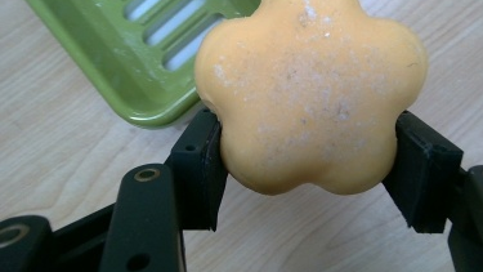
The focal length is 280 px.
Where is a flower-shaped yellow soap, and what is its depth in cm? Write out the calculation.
Location: (312, 68)
Endpoints: (221, 24), (394, 160)
Apparent span = √((394 − 221)² + (160 − 24)²) = 220 px
True span ≈ 6.4 cm
Depth = focal length × true span ÷ apparent span = 280 × 6.4 ÷ 220 = 8.1 cm
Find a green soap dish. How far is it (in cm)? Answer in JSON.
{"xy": [129, 16], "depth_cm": 15.3}
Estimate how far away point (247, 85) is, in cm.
7.6
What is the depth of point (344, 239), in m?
0.162
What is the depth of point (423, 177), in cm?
7.3
